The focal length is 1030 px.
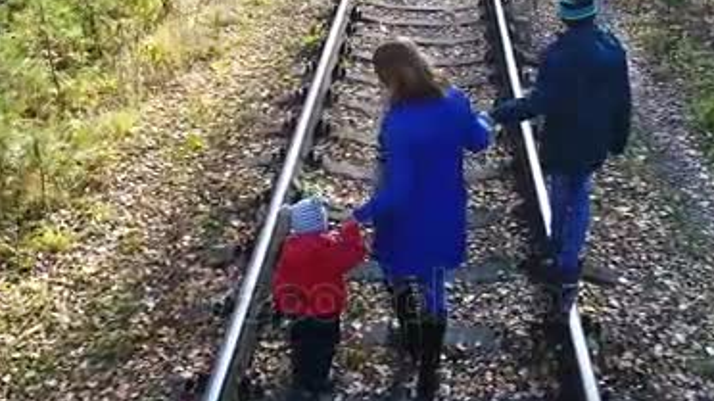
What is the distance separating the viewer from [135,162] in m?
7.71

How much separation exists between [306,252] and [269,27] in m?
6.21

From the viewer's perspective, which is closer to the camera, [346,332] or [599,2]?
[346,332]

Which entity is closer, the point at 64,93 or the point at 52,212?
the point at 52,212

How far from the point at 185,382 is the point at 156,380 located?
0.67 feet

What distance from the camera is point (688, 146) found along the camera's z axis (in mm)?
7575

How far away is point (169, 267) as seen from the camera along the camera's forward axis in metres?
6.17

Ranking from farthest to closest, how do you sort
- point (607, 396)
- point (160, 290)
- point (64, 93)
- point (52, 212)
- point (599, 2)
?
point (599, 2) → point (64, 93) → point (52, 212) → point (160, 290) → point (607, 396)

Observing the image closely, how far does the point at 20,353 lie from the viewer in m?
5.59

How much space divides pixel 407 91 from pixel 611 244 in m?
2.40

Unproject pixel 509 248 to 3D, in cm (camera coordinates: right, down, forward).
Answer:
(90, 28, 603)

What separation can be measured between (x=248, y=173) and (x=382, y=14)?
3.60 metres

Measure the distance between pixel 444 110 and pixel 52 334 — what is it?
2.72 meters

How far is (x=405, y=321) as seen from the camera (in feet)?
16.3

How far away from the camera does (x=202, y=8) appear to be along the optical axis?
1107 centimetres

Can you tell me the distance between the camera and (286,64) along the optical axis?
9.26 metres

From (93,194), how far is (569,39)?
3.86m

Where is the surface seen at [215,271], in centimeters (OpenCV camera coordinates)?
(-81, 41, 596)

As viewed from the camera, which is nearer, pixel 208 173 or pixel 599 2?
pixel 208 173

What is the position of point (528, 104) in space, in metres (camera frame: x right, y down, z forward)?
(0.83, -0.47, 4.95)

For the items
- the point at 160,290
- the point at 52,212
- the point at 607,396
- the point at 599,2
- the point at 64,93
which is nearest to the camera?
the point at 607,396

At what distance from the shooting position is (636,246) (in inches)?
242

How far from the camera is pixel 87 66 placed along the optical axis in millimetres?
9580
